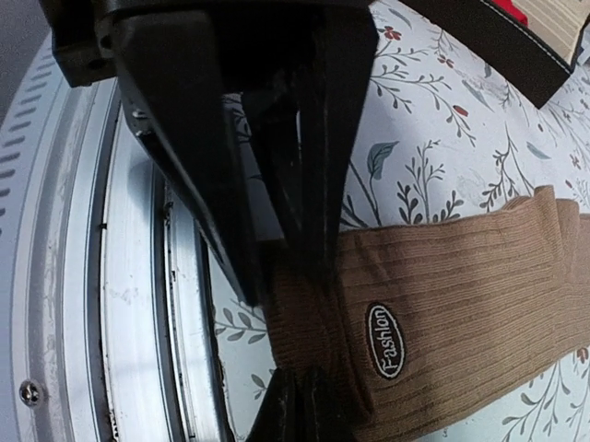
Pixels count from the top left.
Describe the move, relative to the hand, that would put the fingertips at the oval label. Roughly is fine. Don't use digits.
three centimetres to the right / one centimetre up / one centimetre forward
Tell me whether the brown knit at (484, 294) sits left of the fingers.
no
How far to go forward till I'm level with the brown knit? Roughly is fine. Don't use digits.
three centimetres
